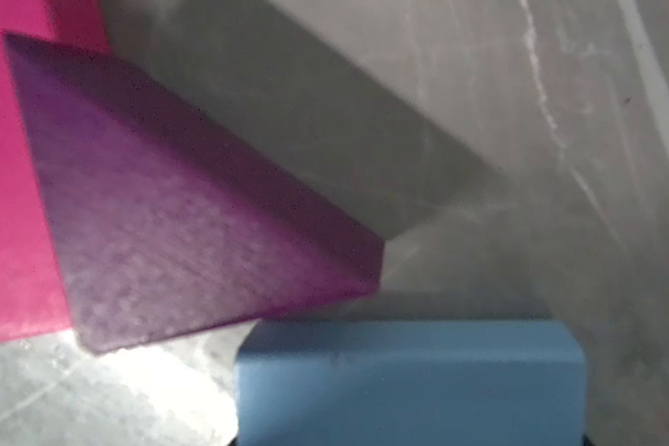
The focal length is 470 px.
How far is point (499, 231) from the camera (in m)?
0.094
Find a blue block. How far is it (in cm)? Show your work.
Location: (399, 417)
Endpoints: (239, 419), (584, 415)
Apparent span = sqrt((584 - 239)^2 + (419 - 415)^2) = 345 px
Actual span ≈ 5.8 cm
Depth = focal length * actual span / apparent span = 470 * 5.8 / 345 = 7.9 cm
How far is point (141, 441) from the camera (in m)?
0.097
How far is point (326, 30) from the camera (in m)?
0.089
